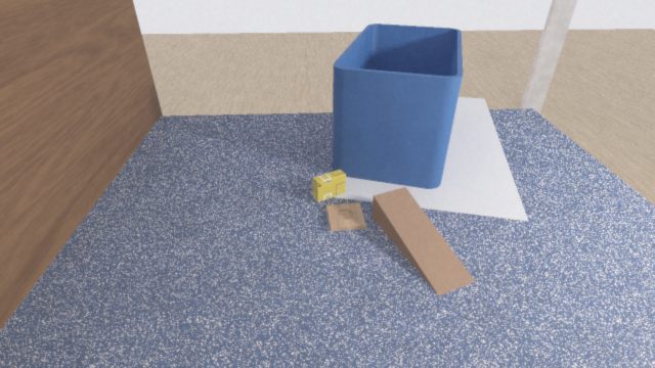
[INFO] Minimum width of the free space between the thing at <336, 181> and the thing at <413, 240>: 3.2 inches
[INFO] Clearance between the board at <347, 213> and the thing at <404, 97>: 3.4 inches
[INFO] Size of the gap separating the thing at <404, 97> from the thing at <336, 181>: 1.6 inches
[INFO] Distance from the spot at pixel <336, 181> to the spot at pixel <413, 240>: 7.2 inches
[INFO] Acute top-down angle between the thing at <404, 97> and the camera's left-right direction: 74 deg
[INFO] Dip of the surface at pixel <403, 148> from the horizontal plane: 90 deg
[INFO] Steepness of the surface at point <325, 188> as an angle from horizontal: 90 deg
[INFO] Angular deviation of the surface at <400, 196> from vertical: 76 deg
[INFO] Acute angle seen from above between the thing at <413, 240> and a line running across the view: 66 deg
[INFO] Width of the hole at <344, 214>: 1.2 inches
